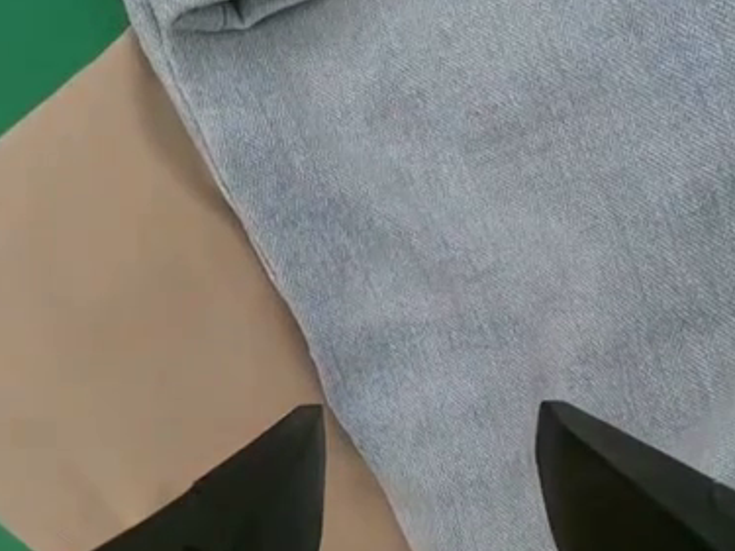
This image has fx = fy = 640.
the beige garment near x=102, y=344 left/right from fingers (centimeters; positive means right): -8.5
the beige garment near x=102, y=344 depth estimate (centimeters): 17.5
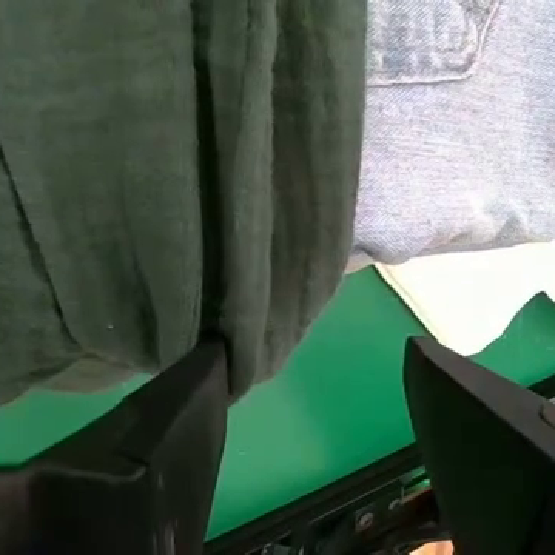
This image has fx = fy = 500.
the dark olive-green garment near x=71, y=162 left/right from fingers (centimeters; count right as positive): -5.6
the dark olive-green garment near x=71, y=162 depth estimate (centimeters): 11.1
